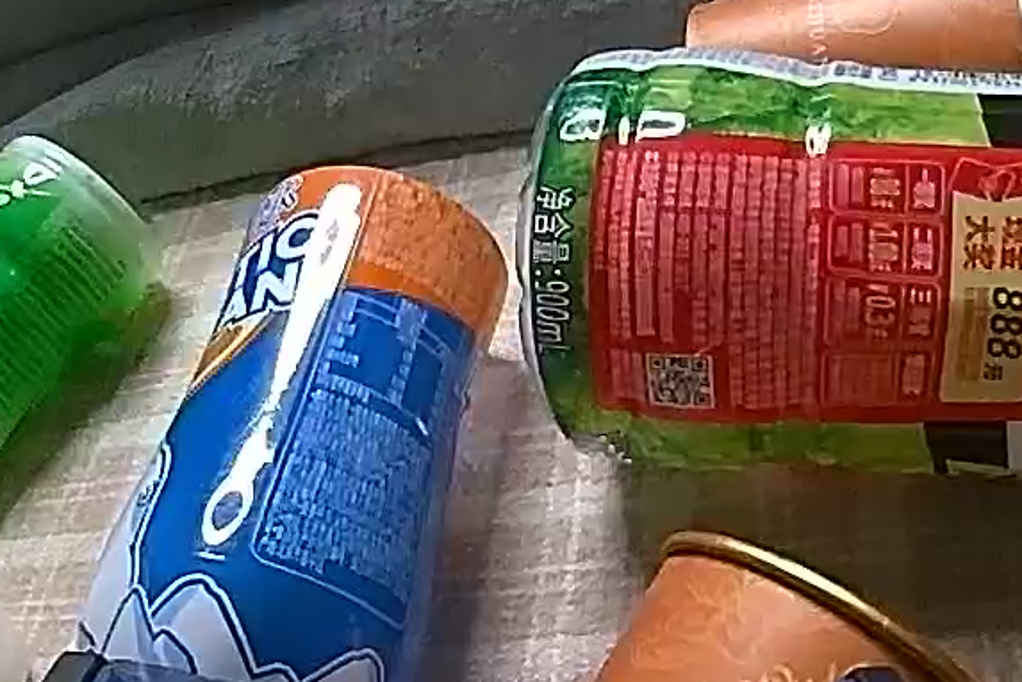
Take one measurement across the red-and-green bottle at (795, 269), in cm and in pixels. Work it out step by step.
Physical size ≈ 7.2 cm
Opposite edges: (787, 461), (804, 62)
Apparent size = √((804 - 787)² + (461 - 62)²) = 399 px
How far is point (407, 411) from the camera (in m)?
0.216
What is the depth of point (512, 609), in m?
0.232
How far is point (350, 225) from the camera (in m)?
0.233
